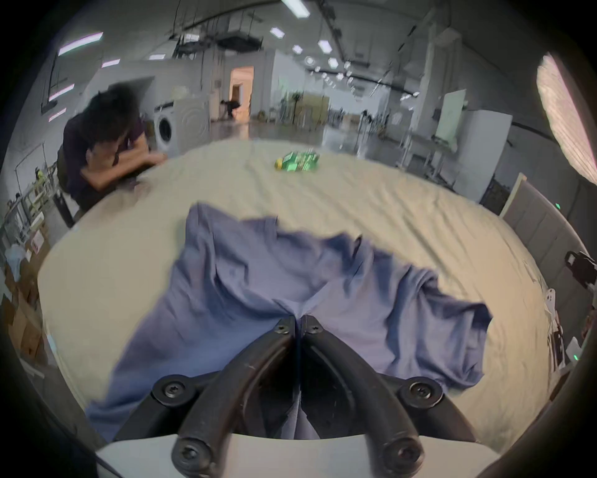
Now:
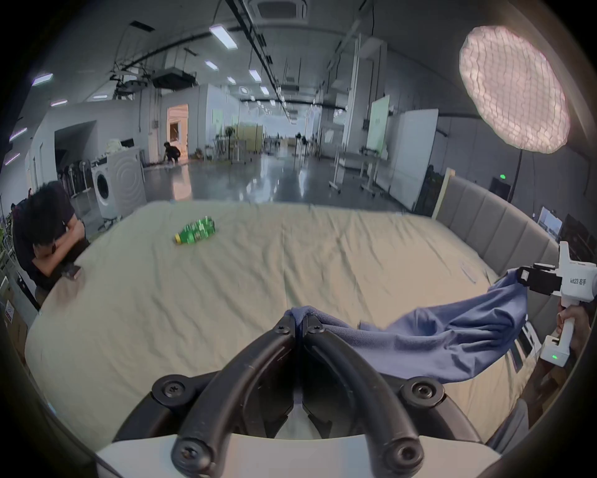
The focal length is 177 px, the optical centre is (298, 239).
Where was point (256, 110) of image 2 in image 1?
[321, 82]
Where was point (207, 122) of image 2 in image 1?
[273, 86]
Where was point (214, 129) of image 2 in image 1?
[279, 94]
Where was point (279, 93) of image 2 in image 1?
[348, 68]
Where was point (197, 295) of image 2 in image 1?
[321, 214]
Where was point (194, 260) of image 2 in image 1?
[305, 184]
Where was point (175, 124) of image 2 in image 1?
[237, 86]
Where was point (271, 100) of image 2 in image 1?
[340, 73]
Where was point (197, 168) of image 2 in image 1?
[258, 130]
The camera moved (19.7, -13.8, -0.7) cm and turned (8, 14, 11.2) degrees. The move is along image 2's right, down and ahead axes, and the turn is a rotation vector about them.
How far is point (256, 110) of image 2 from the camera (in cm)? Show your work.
In image 1: (321, 82)
Lens distortion: too large to triangulate
Depth ≈ 562.8 cm
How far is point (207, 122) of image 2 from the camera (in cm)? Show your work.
In image 1: (273, 86)
Lens distortion: too large to triangulate
Depth ≈ 490.5 cm
